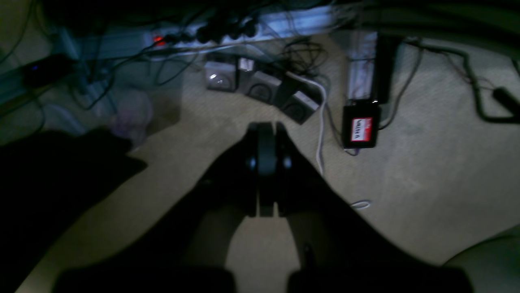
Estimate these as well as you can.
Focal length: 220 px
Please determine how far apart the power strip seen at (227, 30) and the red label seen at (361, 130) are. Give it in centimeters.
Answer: Roughly 49.8 cm.
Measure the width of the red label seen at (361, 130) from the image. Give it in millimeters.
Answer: Roughly 64 mm.
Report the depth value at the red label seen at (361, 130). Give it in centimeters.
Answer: Looks like 70.8 cm.
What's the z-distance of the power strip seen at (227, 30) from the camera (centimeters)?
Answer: Around 58.6 cm.
